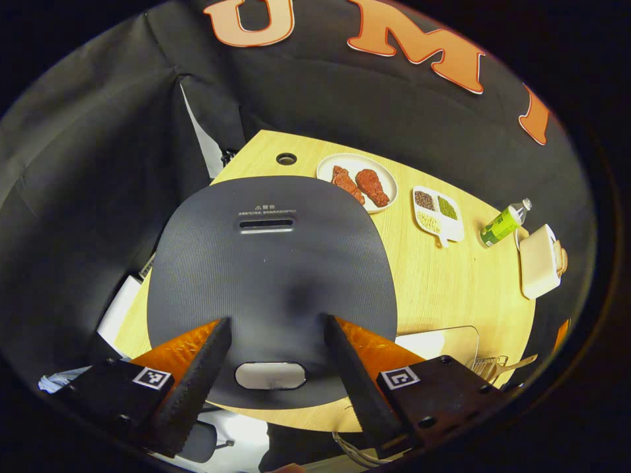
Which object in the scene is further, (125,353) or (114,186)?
(114,186)

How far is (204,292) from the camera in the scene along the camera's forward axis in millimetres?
156

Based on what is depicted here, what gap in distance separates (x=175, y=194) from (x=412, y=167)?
1.07m

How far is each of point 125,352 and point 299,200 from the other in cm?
44.6

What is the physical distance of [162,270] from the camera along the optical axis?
157 millimetres

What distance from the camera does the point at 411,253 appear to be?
16.56 inches

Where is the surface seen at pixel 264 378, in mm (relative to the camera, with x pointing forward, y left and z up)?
(129, 34, -129)

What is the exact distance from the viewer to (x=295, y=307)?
162 millimetres

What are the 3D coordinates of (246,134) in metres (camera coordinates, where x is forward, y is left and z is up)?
(0.864, 0.310, 0.567)

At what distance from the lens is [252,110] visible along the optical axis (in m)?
0.66

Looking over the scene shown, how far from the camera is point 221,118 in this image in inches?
29.50

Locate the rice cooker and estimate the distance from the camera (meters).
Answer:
(275, 263), 0.179 meters

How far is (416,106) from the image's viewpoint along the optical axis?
0.44 metres

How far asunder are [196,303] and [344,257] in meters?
0.14

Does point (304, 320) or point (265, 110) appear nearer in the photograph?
point (304, 320)

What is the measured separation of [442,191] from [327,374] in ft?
2.06

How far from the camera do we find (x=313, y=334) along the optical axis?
153mm

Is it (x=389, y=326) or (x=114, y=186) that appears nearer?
(x=389, y=326)
